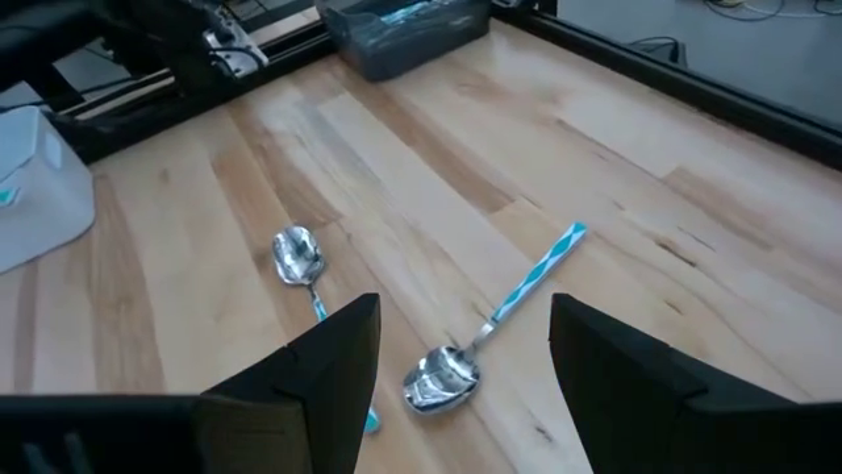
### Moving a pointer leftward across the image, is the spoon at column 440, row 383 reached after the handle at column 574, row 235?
yes

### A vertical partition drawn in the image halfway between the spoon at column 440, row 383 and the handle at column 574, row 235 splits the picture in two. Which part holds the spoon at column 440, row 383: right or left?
left

